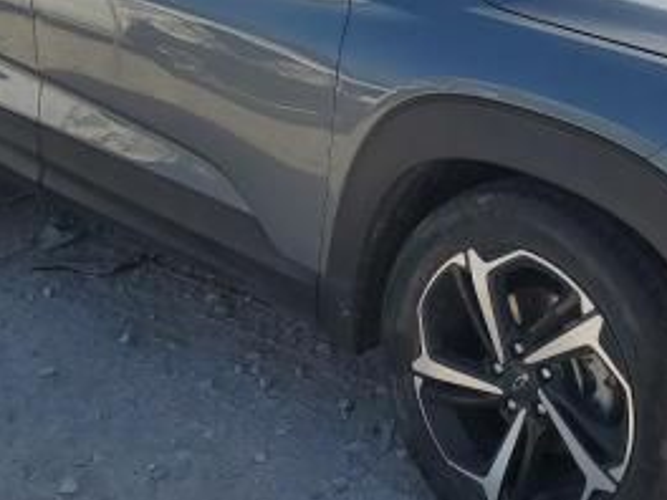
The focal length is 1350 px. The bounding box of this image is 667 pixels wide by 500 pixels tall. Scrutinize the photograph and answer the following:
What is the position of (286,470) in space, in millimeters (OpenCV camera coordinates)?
(-102, 507, 3228)

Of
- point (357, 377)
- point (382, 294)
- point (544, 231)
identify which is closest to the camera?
point (544, 231)

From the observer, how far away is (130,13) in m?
3.29

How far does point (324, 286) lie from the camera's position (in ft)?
10.0

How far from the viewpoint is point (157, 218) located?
3.46 metres

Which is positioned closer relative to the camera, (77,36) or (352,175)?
(352,175)

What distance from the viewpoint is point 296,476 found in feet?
10.5

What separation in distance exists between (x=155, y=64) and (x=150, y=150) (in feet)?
0.75

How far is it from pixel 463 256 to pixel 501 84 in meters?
0.38

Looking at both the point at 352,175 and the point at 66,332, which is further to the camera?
the point at 66,332

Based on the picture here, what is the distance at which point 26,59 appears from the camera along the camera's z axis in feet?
12.2

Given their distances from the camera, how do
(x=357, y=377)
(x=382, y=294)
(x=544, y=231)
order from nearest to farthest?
1. (x=544, y=231)
2. (x=382, y=294)
3. (x=357, y=377)

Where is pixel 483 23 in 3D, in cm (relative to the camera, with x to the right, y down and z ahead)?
(29, -44, 261)

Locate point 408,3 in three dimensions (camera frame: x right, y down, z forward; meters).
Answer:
(0.15, -0.50, 2.73)

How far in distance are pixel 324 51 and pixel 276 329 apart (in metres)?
1.21

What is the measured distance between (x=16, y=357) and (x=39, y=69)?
2.58ft

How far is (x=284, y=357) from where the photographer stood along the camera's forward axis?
374 cm

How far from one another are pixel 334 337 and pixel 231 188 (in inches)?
16.8

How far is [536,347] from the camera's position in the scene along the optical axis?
2660mm

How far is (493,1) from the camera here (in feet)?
8.61

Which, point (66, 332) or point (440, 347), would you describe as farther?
point (66, 332)

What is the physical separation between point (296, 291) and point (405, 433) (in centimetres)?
42

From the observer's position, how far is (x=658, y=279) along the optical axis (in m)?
2.41
